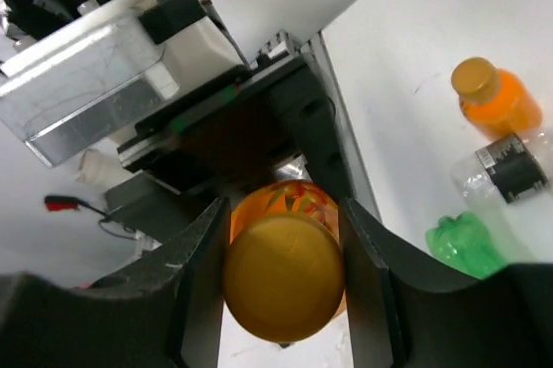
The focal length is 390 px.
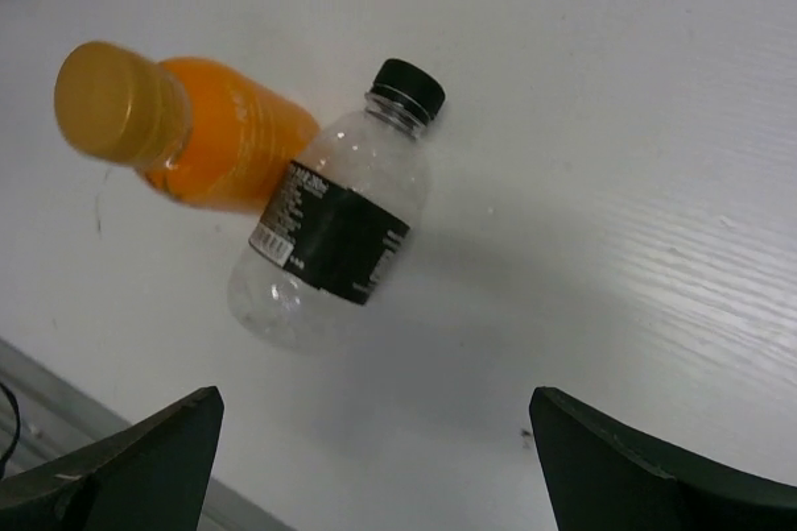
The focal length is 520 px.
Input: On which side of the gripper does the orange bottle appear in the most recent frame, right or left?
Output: left
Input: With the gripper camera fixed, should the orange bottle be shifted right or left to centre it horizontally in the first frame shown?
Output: left
